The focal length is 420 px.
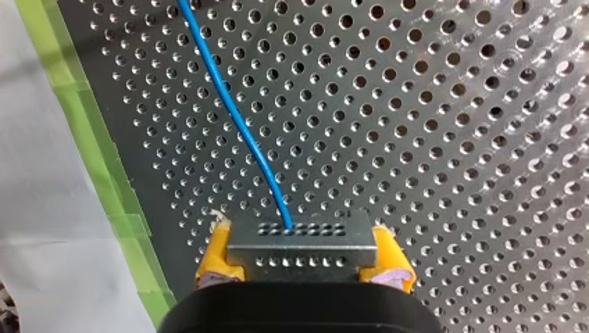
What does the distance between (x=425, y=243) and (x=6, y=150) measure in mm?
414

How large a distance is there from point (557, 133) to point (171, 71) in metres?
0.275

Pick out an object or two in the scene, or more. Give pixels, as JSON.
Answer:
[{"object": "blue cable", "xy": [232, 115]}, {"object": "grey connector", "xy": [302, 243]}]

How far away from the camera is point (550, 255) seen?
0.991 feet

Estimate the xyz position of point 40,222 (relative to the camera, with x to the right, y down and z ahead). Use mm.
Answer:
(-279, 49, 459)

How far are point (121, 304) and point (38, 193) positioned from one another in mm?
148

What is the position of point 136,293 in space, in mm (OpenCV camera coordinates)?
(-171, 124, 450)

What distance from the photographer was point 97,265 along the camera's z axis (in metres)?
0.451

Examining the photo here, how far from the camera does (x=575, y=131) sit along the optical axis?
26.3 cm

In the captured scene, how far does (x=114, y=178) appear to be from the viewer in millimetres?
388

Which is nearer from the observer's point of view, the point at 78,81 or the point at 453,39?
the point at 453,39

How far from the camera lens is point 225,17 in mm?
294

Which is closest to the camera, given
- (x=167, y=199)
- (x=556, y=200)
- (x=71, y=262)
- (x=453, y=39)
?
(x=453, y=39)

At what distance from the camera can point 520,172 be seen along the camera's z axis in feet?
0.930

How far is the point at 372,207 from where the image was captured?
326 millimetres

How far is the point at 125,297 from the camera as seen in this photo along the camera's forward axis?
45.9 cm

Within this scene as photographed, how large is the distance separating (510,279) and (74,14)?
0.393 meters

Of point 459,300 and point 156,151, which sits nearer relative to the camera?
point 459,300
